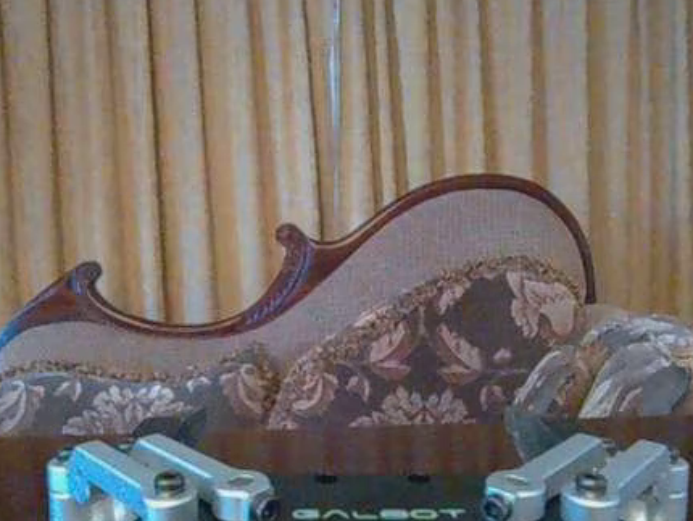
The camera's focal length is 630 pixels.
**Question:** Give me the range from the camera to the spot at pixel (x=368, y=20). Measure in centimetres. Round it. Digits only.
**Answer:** 219

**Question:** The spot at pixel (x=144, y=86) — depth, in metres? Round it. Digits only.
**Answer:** 2.18

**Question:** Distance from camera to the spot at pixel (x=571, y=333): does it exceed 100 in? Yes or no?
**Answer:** No

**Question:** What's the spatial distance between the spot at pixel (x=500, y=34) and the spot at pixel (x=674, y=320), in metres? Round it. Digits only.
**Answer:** 1.28

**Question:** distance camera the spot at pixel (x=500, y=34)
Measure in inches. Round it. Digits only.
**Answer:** 88

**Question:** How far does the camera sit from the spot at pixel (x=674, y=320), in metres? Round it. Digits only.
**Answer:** 1.35

